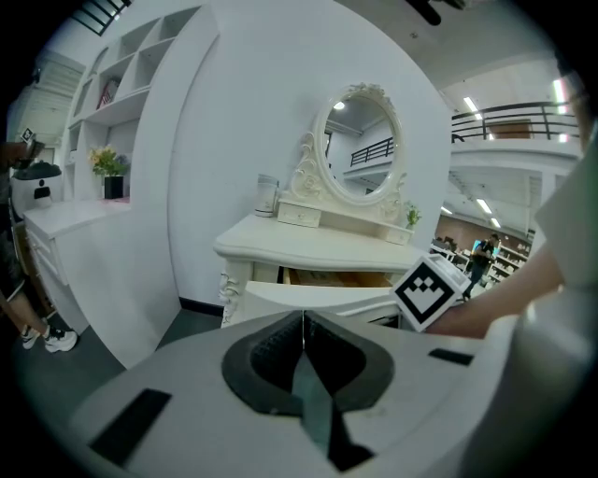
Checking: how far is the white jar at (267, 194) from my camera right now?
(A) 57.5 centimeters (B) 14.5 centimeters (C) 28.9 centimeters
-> (A) 57.5 centimeters
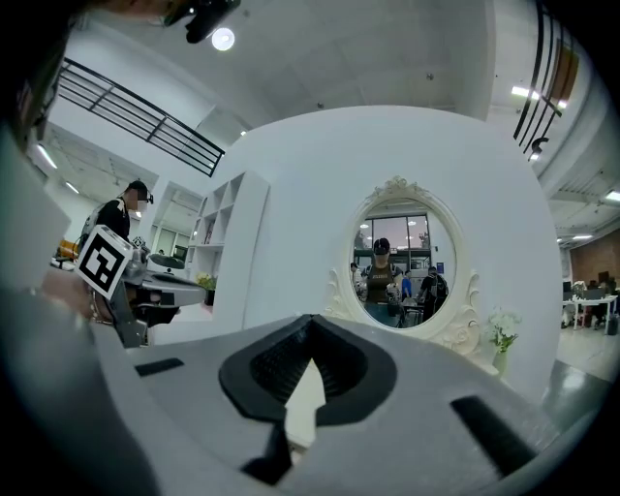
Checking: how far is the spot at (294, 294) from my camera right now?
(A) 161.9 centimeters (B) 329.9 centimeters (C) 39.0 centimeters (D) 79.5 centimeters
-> (D) 79.5 centimeters
